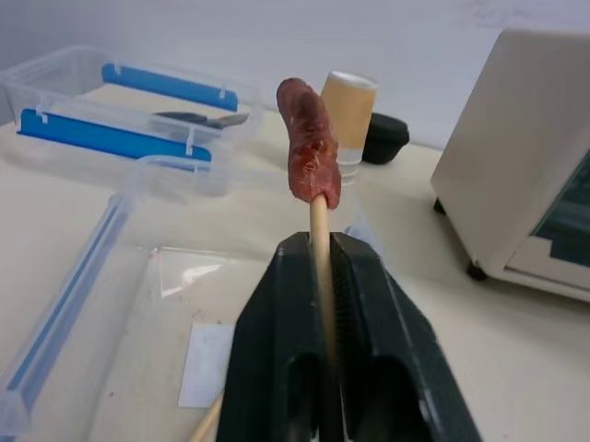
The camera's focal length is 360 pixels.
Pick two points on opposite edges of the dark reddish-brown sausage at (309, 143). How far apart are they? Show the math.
Real size ≈ 1.6 cm
Edges: (290, 146), (335, 140)
Apparent size = √((335 − 290)² + (146 − 140)²) = 45 px
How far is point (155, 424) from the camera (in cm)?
15.9
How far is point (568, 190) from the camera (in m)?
0.230
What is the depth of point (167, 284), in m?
0.227
